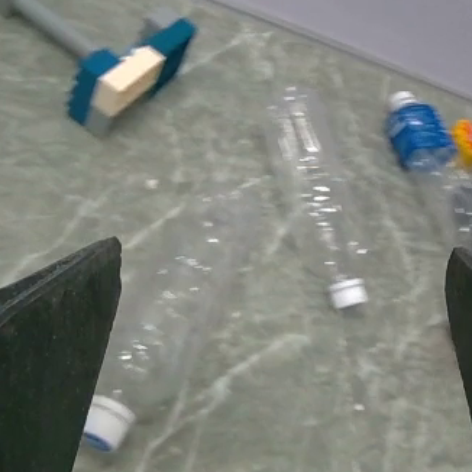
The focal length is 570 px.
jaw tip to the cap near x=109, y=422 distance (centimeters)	24.4
